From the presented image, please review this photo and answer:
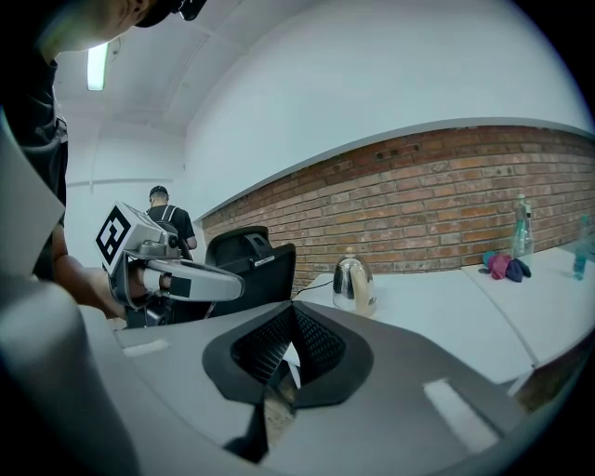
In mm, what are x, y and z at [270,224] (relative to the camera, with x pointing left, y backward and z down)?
(203, -1122, -59)

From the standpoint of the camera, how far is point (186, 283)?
0.370 ft

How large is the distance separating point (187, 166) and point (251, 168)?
5.956ft

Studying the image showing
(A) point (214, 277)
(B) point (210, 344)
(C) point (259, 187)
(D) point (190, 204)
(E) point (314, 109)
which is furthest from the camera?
(D) point (190, 204)

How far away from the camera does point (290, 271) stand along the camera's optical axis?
0.707 m

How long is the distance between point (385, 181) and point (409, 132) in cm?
27.2

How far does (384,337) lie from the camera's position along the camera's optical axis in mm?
50

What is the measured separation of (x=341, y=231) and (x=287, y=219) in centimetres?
39.9

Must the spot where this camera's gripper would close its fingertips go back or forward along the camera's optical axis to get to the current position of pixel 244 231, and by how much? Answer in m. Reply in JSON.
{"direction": "forward", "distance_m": 0.418}

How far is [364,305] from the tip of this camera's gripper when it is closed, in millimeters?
427

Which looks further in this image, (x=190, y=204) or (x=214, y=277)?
(x=190, y=204)

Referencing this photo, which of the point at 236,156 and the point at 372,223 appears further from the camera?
the point at 236,156

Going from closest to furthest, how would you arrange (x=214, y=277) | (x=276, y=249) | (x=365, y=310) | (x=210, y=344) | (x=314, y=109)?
(x=210, y=344) < (x=214, y=277) < (x=365, y=310) < (x=276, y=249) < (x=314, y=109)

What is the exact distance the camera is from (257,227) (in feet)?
1.925

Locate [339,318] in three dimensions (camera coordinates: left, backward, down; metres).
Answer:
(-0.026, -0.072, 0.050)

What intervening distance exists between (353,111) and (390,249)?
0.727m

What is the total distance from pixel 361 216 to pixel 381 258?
0.260 meters

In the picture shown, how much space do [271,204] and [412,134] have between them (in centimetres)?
100.7

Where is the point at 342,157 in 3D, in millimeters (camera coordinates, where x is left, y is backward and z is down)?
(-272, -735, -428)

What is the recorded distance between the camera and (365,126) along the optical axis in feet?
1.710

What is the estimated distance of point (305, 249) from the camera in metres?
0.958

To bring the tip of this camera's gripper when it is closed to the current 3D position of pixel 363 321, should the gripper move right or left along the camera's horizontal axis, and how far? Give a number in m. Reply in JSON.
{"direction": "right", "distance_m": 0.046}

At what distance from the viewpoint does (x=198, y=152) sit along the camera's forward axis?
5.084 ft

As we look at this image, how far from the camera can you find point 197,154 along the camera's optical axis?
157.5 centimetres

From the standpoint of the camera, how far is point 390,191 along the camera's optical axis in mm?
625

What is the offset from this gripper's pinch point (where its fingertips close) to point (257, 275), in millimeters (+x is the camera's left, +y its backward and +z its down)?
(141, -417, 117)

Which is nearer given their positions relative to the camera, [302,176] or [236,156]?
[302,176]
